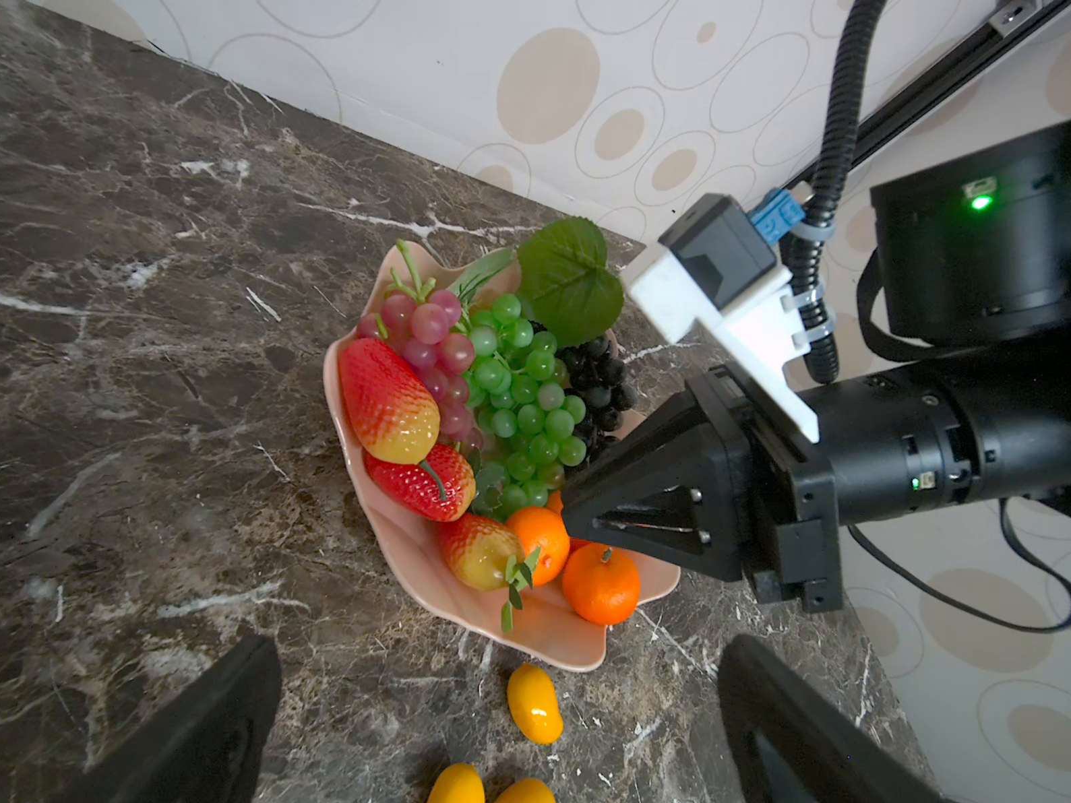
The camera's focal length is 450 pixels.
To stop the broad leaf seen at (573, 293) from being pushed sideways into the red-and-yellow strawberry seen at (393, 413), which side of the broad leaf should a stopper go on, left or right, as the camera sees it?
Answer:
Left.
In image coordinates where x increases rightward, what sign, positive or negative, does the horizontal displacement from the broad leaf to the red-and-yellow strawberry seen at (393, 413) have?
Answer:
Negative.
